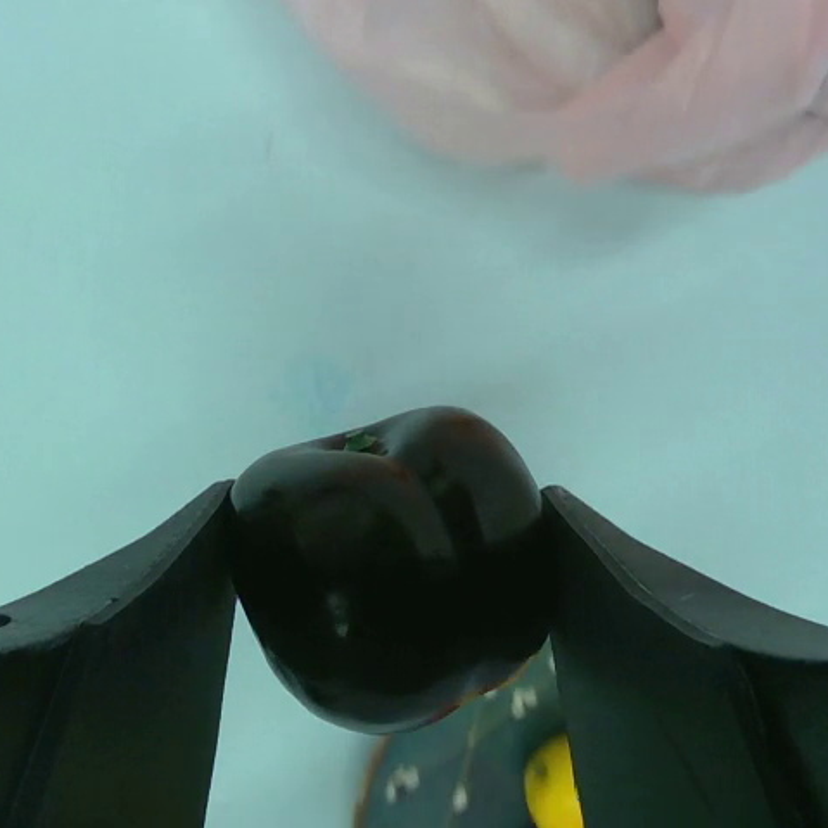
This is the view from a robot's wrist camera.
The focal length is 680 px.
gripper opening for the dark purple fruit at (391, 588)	57 millimeters
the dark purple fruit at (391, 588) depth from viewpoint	110 millimeters
